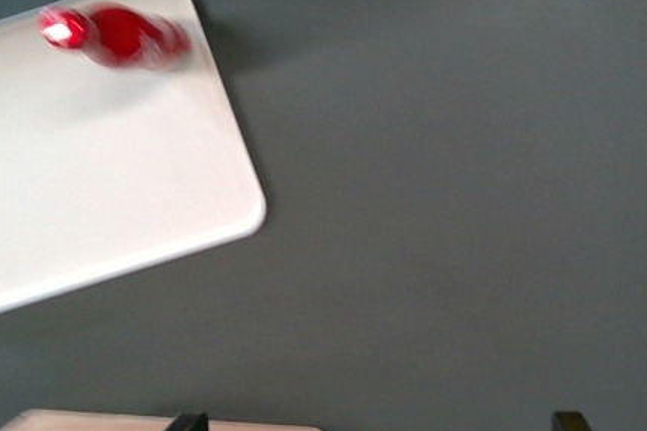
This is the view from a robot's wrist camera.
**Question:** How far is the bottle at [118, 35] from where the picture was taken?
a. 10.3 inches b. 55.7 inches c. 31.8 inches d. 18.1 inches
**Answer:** d

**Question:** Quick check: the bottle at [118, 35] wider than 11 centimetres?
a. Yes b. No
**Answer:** b

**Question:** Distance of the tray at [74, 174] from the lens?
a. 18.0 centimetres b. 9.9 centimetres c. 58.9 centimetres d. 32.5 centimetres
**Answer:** c

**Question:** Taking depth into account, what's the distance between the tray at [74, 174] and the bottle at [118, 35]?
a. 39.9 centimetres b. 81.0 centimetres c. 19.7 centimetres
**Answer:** c

